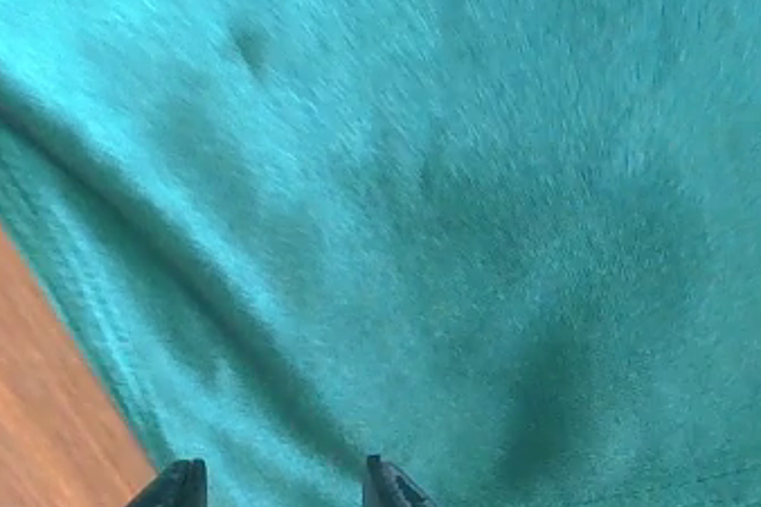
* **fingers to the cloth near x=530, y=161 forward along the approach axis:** 1.4 inches
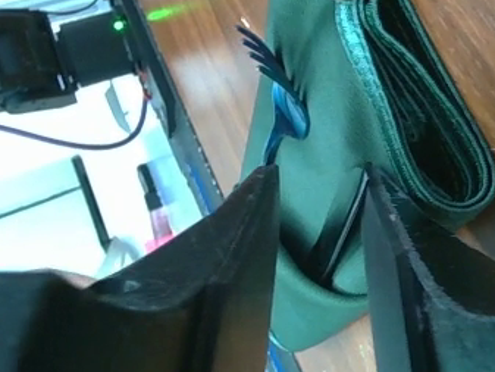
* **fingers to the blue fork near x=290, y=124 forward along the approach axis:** 1.7 inches
